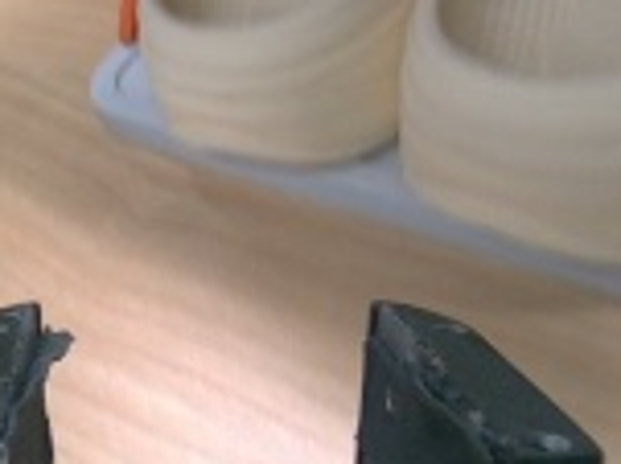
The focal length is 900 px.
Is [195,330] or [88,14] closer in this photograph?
[195,330]

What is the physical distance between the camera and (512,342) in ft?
0.760

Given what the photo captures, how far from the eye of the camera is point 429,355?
9.2 cm

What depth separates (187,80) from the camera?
0.248m

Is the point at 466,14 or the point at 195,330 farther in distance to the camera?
the point at 195,330

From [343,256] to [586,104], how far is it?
0.279 ft

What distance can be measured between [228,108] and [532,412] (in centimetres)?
18.0

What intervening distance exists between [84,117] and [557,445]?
27.5cm

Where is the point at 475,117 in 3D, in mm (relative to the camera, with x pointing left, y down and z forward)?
(-34, -24, 205)

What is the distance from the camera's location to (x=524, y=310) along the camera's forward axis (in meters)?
0.237

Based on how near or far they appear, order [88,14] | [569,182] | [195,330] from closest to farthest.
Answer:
[569,182] → [195,330] → [88,14]

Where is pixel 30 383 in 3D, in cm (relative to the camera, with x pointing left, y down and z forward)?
(2.7, 1.5, 8.3)

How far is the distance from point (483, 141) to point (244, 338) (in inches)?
3.25

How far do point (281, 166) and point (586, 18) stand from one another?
0.087m

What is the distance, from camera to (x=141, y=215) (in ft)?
0.934

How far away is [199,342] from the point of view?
0.814ft

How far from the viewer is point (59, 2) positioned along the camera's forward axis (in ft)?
1.241

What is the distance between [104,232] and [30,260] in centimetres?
2.6

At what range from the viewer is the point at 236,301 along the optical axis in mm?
255

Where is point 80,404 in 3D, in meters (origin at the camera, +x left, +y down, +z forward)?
(0.064, 0.048, 0.241)

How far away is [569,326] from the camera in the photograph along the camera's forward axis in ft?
0.762

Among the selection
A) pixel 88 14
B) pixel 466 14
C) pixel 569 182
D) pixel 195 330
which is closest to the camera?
pixel 569 182
